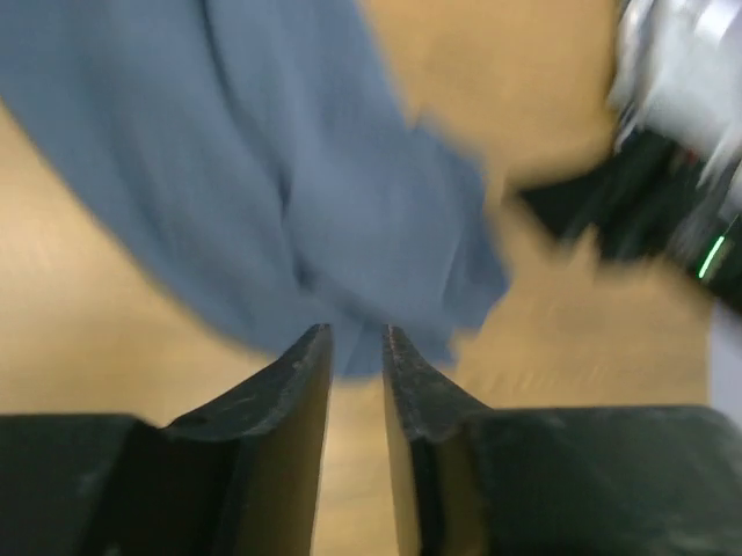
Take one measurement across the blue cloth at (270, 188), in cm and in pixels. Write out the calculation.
Real span: about 31.2 cm
Opposite edges: (72, 188), (482, 188)
Span in pixels = 482 - 72 = 410 px
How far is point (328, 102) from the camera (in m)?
0.33
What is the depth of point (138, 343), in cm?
25.7
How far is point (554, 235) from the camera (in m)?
0.31
